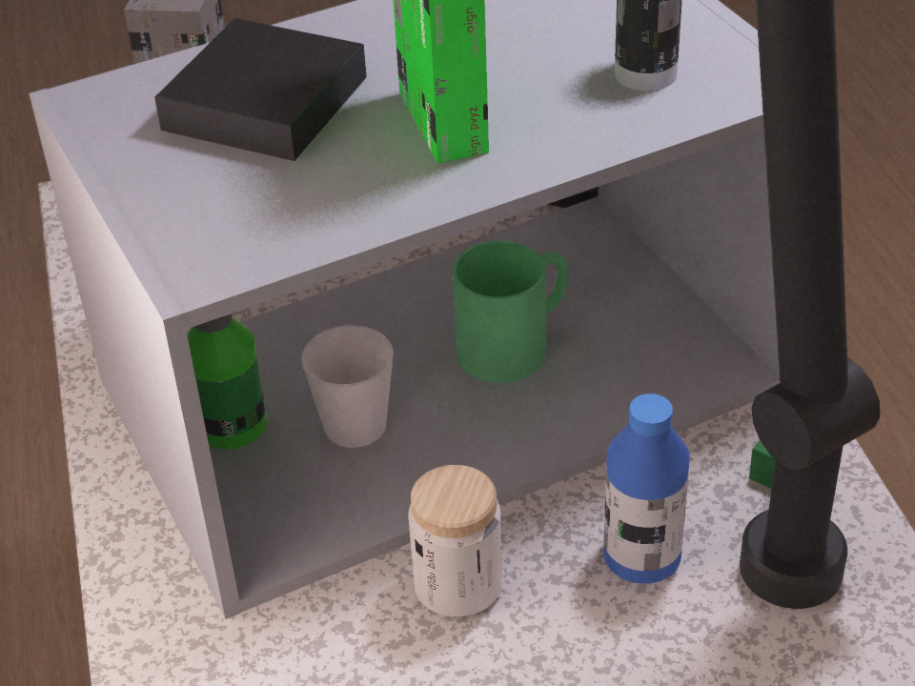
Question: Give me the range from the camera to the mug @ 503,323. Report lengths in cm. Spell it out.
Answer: One hundred thirty-two centimetres

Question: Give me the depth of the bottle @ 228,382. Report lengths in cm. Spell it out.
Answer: One hundred twenty-seven centimetres

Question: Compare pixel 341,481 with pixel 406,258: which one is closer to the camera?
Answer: Pixel 341,481

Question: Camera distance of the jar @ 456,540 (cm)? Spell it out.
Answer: One hundred thirteen centimetres

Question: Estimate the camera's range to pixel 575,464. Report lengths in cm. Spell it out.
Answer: One hundred twenty-nine centimetres

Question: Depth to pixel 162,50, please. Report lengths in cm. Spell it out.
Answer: One hundred forty-eight centimetres

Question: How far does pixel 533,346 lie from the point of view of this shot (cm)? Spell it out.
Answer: One hundred thirty-five centimetres

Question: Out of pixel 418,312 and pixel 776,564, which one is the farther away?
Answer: Pixel 418,312

